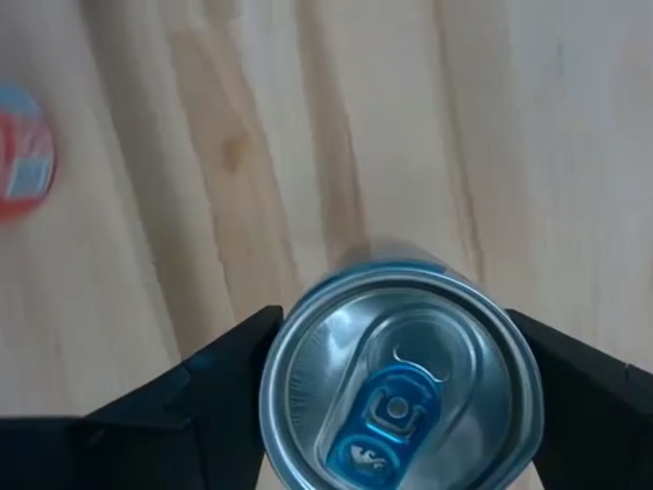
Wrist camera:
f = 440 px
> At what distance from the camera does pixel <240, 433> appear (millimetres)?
About 77 millimetres.
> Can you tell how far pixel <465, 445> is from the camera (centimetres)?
About 8.2 centimetres.
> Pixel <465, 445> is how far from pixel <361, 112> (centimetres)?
About 18.4 centimetres.
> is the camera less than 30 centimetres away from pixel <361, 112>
Yes.
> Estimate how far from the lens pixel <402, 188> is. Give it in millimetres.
About 234 millimetres.
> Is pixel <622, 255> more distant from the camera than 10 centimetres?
Yes.
